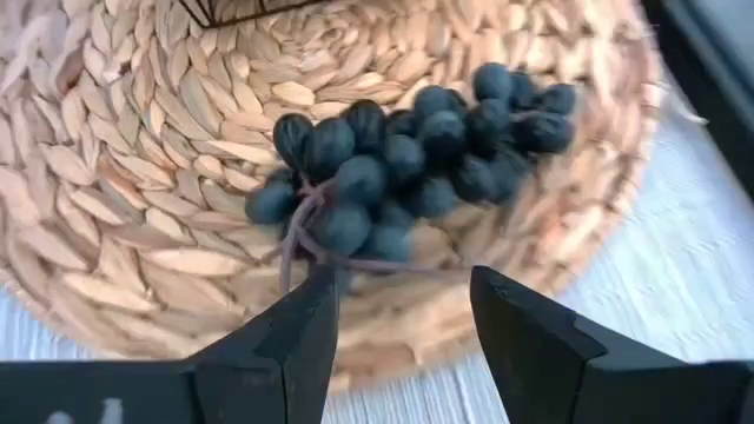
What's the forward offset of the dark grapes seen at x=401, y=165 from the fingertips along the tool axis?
Approx. 37 mm.
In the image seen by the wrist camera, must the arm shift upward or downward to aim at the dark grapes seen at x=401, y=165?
Up.
